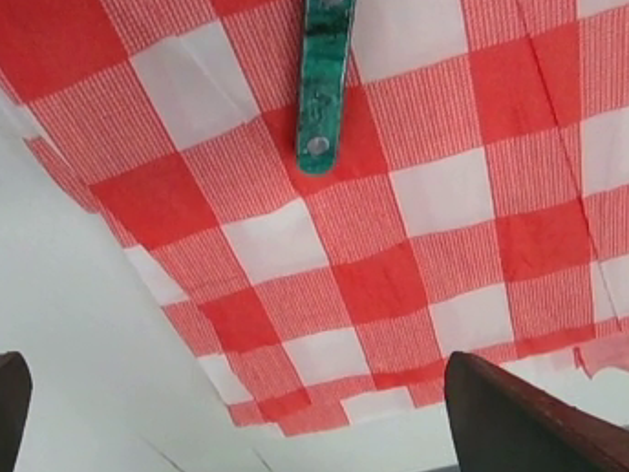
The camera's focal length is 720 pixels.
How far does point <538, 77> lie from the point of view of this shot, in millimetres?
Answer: ~200 millimetres
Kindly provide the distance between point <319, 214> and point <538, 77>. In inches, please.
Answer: ~2.9 inches
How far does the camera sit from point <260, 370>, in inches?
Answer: ~11.0 inches
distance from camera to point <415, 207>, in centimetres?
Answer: ~23.1 centimetres
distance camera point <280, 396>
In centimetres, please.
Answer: ~29.3 centimetres
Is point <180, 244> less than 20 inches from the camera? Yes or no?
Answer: yes
